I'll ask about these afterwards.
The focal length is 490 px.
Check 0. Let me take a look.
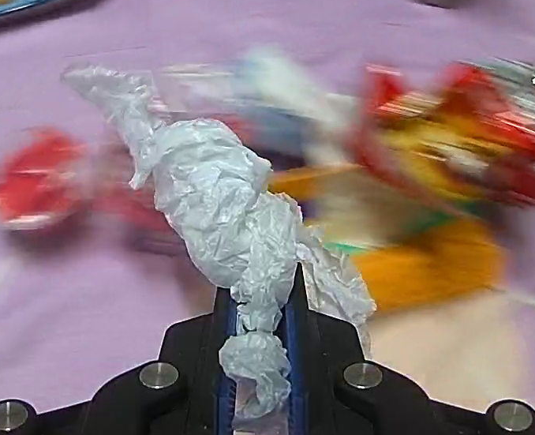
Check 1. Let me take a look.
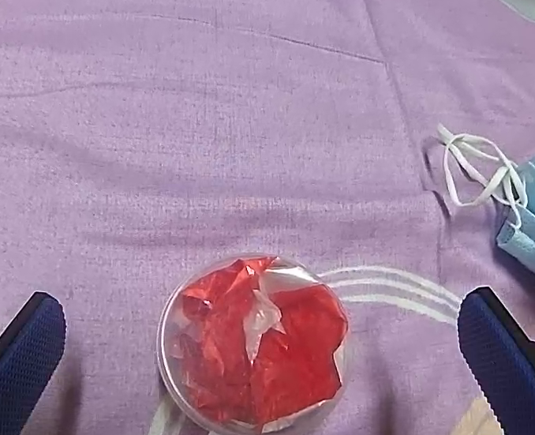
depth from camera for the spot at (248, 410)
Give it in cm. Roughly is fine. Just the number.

12

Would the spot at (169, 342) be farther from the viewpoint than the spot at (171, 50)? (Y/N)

N

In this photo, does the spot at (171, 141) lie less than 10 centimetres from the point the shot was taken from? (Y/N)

N

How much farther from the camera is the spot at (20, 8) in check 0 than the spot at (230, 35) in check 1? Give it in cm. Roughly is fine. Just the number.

8

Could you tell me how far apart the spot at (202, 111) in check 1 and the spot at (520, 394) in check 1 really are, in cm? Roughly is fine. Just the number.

16

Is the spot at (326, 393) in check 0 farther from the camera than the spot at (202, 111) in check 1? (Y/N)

N

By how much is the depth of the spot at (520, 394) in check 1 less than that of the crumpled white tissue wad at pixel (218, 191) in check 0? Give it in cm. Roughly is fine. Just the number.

3

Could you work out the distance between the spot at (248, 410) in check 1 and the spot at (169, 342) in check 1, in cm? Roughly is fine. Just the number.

3

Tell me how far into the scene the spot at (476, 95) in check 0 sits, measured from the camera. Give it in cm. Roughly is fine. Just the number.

18

